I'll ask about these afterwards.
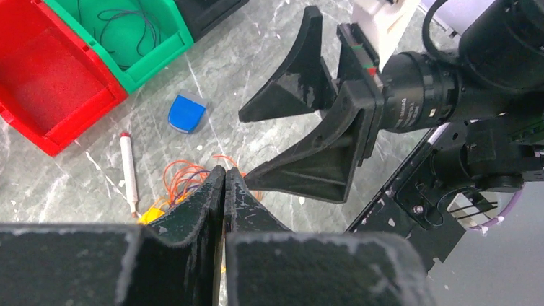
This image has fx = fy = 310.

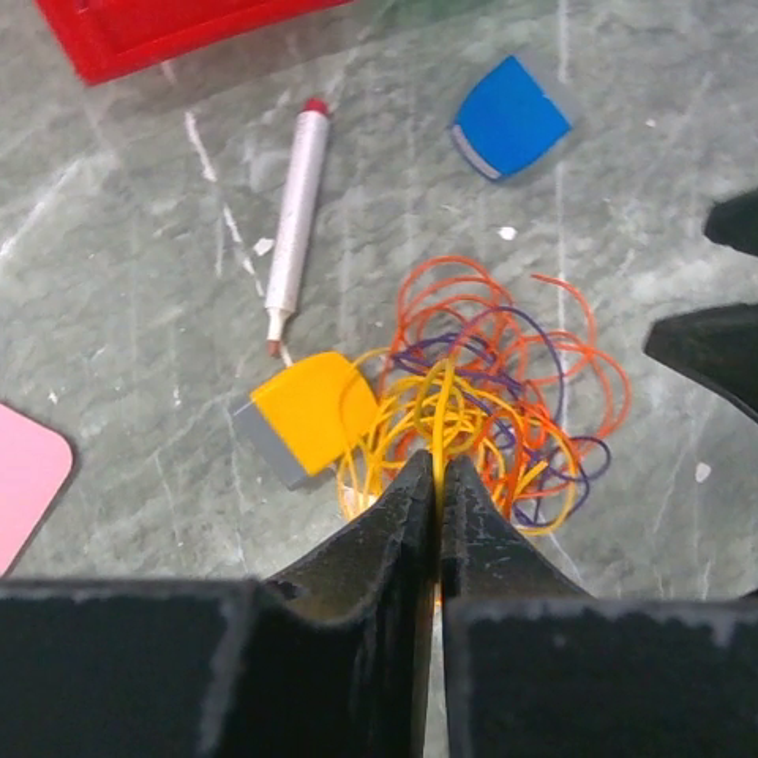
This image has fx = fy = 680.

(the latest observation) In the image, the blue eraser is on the right.
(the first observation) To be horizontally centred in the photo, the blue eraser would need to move right.
